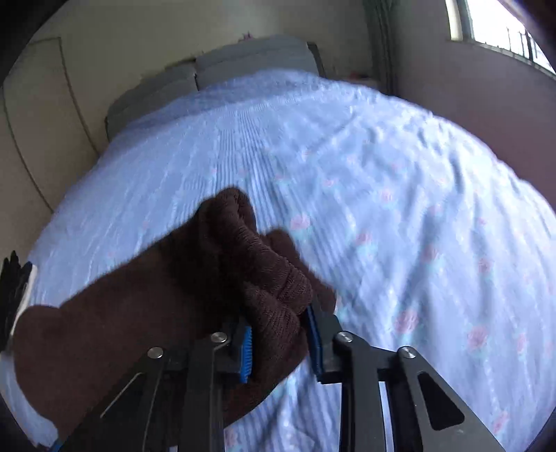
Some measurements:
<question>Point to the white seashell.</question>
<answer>This image doesn't seem to have a white seashell in it.</answer>
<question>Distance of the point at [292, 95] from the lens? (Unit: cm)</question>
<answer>68.9 cm</answer>
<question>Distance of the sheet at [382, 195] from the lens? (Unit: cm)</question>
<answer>22.9 cm</answer>
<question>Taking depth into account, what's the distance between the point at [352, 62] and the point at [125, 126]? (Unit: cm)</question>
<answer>201.5 cm</answer>
